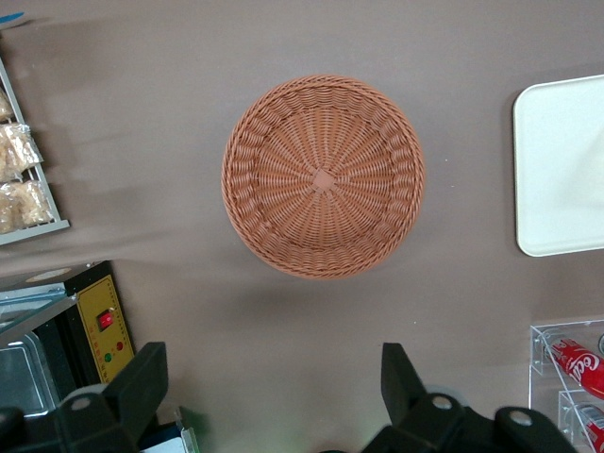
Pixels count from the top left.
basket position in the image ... x=323, y=176
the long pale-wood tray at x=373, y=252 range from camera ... not in this picture
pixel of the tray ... x=567, y=170
